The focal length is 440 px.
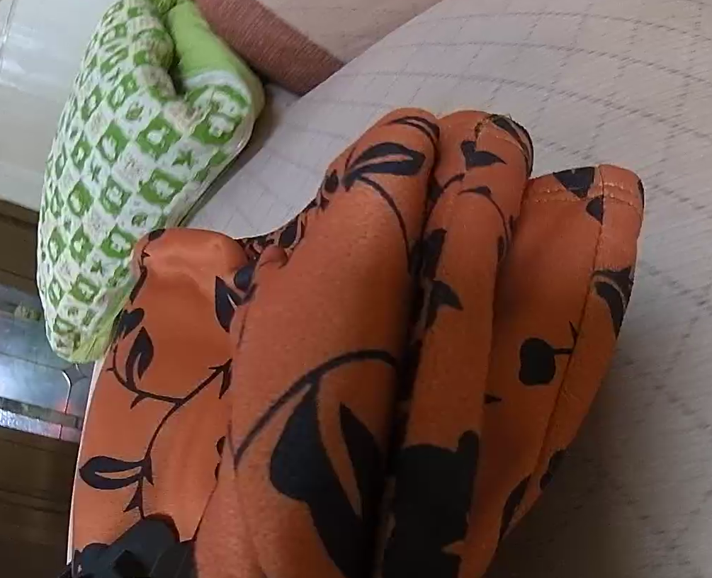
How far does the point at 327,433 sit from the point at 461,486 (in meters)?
0.023

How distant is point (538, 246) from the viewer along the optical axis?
9.2cm

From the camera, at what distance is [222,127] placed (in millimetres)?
383

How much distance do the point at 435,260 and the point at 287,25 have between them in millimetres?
420

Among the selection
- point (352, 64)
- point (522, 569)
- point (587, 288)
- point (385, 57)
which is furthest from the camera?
point (352, 64)

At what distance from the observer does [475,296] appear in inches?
2.91

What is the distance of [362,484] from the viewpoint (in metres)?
0.058

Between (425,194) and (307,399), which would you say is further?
(425,194)

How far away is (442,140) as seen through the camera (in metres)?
0.100

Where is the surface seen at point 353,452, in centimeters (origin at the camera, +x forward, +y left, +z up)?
(5.9, 0.0, -2.3)

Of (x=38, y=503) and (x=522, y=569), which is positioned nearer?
(x=522, y=569)

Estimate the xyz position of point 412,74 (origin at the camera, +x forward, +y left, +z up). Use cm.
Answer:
(28.8, -4.4, 15.7)

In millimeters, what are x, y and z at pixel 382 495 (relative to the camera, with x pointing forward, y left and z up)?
(61, -5, -31)

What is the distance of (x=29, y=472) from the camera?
0.753 metres

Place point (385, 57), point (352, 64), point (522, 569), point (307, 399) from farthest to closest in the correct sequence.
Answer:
point (352, 64) > point (385, 57) > point (522, 569) > point (307, 399)

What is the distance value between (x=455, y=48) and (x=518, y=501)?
0.941ft

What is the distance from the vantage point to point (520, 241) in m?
0.094

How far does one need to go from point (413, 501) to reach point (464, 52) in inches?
11.18

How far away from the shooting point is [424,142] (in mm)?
93

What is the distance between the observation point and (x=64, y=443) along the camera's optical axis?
845mm

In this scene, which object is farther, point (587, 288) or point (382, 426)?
point (587, 288)

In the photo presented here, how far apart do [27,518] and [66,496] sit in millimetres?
122

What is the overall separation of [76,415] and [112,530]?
1.000 meters
